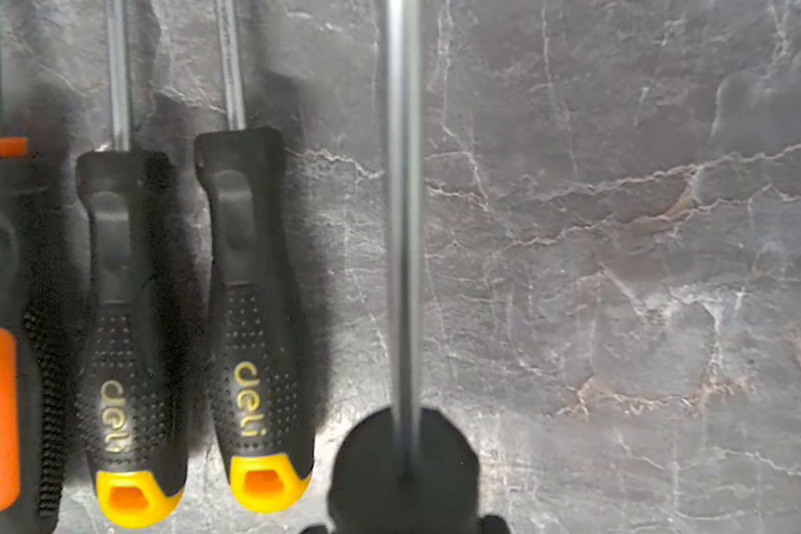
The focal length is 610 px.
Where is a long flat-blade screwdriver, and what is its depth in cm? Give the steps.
Pixel: (261, 398)
Edges: (195, 139), (276, 131)
Apparent size = √((276 - 195)² + (139 - 131)²) = 81 px
Physical size ≈ 1.8 cm
Distance from the camera = focal length × physical size / apparent size = 610 × 1.8 / 81 = 13.6 cm
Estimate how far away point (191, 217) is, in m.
0.16
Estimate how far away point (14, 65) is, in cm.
15.3
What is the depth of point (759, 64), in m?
0.14
